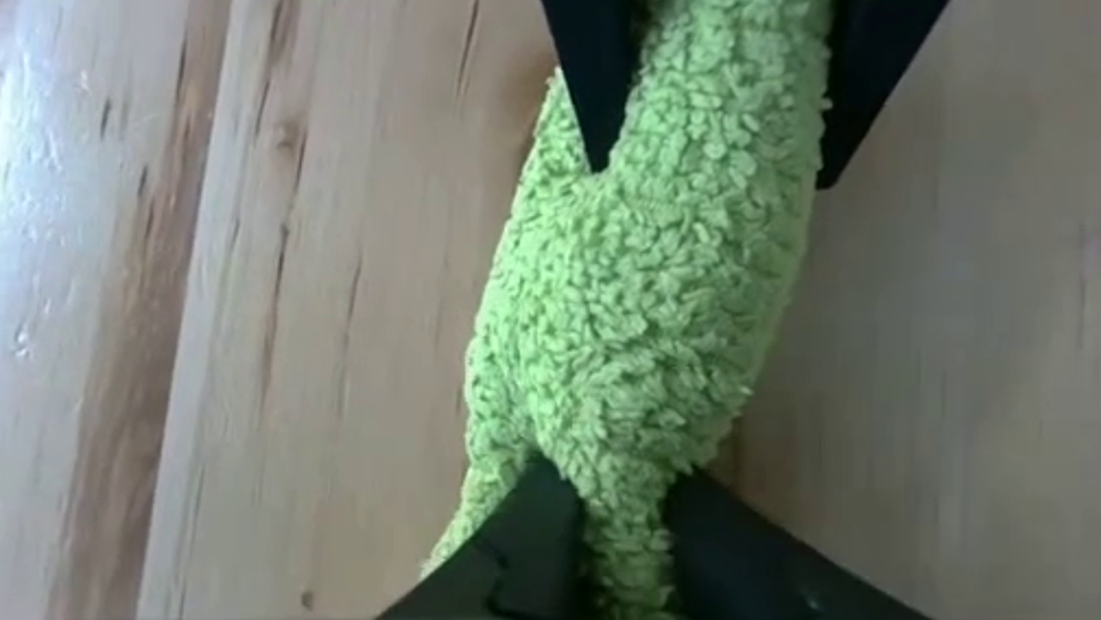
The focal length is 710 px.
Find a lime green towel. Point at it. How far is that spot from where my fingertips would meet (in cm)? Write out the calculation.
Where the fingertips would meet: pixel (626, 489), depth: about 11.0 cm
Lime green towel: pixel (654, 313), depth: about 8.5 cm
Forward = object depth - fingertip depth = 8.5 - 11.0 = -2.5 cm
Right of the fingertips: about 0.1 cm
Down from the fingertips: about -2.5 cm
Distance = sqrt(forward^2 + right^2 + down^2) = sqrt((-2.5)^2 + 0.1^2 + (-2.5)^2) = 3.5 cm
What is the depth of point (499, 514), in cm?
7.9
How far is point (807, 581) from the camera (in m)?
0.066
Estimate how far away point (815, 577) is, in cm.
6.8
